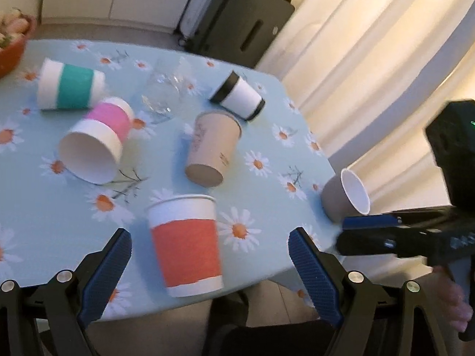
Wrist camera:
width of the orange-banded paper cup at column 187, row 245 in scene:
6 cm
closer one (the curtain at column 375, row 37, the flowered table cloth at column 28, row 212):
The flowered table cloth
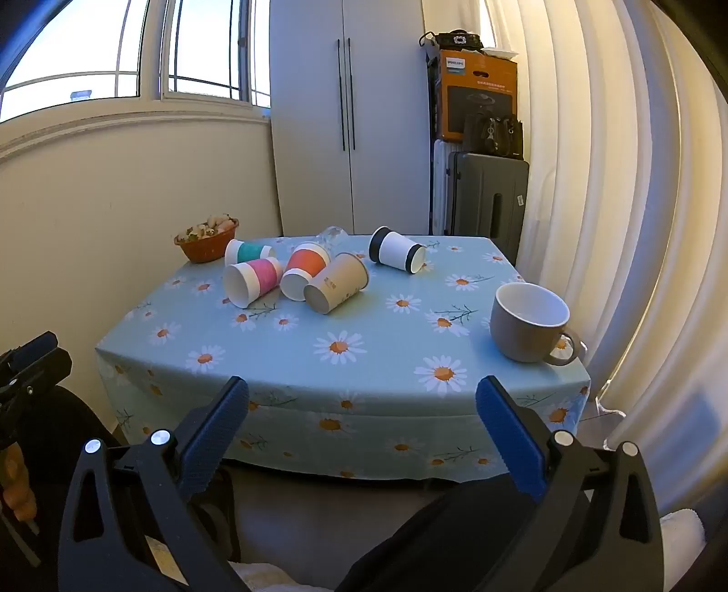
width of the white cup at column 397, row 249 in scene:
6 cm
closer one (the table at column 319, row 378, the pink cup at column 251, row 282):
The table
